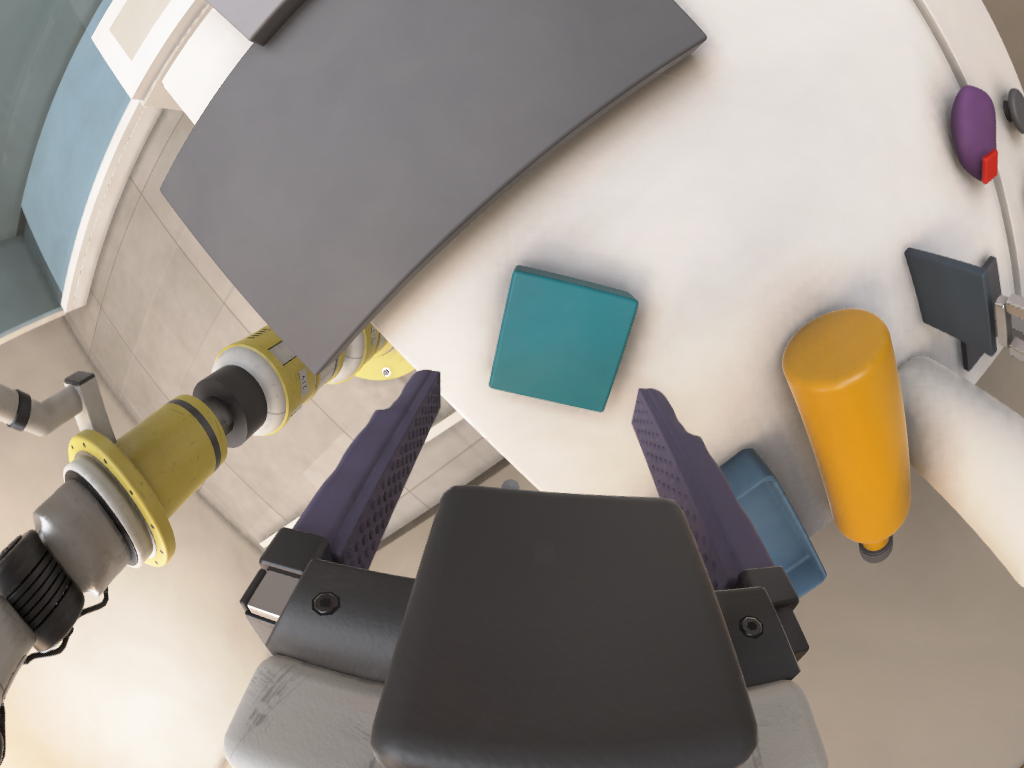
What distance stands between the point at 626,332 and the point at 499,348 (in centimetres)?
6.0

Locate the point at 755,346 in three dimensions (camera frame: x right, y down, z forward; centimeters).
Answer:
(13.9, -2.1, 20.6)

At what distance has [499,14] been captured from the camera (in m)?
0.127

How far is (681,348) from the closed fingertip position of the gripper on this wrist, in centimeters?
9.5

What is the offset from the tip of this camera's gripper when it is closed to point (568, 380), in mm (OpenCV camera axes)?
(16, -7, 30)

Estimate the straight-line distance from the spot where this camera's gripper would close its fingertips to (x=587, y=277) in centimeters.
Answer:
7.2

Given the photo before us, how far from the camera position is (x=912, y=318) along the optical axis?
0.611 feet

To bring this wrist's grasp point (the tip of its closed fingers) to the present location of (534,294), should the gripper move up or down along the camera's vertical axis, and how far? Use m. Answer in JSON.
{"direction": "up", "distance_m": 0.046}

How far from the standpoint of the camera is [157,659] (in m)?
0.860

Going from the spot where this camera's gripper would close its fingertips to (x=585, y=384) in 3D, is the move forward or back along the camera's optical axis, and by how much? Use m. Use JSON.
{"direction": "forward", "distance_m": 0.030}

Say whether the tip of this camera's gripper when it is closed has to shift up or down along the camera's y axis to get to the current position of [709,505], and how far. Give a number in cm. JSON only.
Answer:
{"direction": "down", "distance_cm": 2.6}

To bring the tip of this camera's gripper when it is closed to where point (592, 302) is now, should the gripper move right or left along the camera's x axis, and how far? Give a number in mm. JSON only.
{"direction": "right", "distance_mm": 26}

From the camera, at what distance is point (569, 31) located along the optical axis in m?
0.129

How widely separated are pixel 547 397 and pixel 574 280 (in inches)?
2.31

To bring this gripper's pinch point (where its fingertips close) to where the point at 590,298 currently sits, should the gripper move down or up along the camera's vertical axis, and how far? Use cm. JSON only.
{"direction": "up", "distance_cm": 4.4}

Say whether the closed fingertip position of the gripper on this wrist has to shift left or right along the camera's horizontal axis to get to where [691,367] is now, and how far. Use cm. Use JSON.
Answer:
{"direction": "right", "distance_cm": 8.9}

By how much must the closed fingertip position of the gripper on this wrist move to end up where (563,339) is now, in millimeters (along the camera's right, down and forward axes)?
(13, -26, 22)

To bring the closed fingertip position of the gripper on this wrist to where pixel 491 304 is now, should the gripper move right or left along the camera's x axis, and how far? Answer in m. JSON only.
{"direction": "left", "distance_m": 0.021}

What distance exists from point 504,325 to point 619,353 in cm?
5.6

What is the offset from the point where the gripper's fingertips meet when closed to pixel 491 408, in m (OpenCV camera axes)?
(-0.023, 0.008, 0.064)
